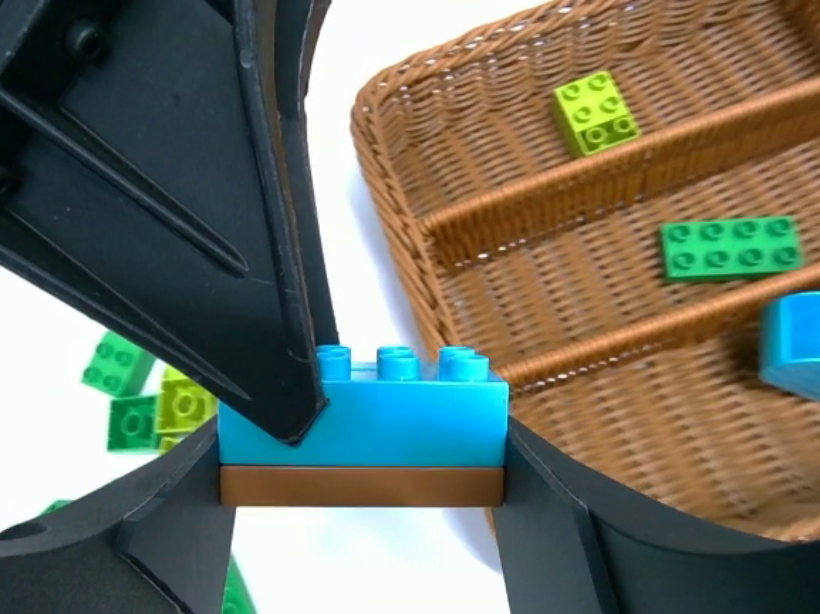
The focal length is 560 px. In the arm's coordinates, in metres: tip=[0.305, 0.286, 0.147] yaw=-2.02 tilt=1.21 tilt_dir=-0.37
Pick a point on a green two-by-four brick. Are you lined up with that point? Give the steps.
Green two-by-four brick: pixel (742, 248)
Going straight down, the gripper lands at: (365, 429)
Offset right in the picture ≈ 0.167 m
Offset up in the picture ≈ 0.114 m
Picture right, in the arm's axes = (cos(yaw), sin(yaw)) = (cos(-2.02), sin(-2.02)) = (-0.434, -0.901)
Picture up, in the arm's axes = (-sin(yaw), cos(yaw)) = (0.901, -0.434)
Move = offset right × picture right + offset up × picture up = 0.167 × (-0.434, -0.901) + 0.114 × (0.901, -0.434) = (0.030, -0.200) m
Goal = tip + move = (0.305, 0.286) + (0.030, -0.200) = (0.335, 0.086) m
Length of the move = √(0.030² + (-0.200)²) = 0.202 m
Lined up (within 0.02 m)? 0.202 ≥ 0.02, so no
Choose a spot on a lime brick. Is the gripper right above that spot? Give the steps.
Lime brick: pixel (594, 117)
Going straight down, the gripper lands at: (365, 429)
Offset right in the picture ≈ 0.105 m
Offset up in the picture ≈ 0.199 m
Picture right, in the arm's axes = (cos(yaw), sin(yaw)) = (cos(-2.02), sin(-2.02)) = (-0.434, -0.901)
Picture up, in the arm's axes = (-sin(yaw), cos(yaw)) = (0.901, -0.434)
Move = offset right × picture right + offset up × picture up = 0.105 × (-0.434, -0.901) + 0.199 × (0.901, -0.434) = (0.134, -0.181) m
Goal = tip + move = (0.305, 0.286) + (0.134, -0.181) = (0.439, 0.105) m
Length of the move = √(0.134² + (-0.181)²) = 0.225 m
Lined up (within 0.02 m)? 0.225 ≥ 0.02, so no
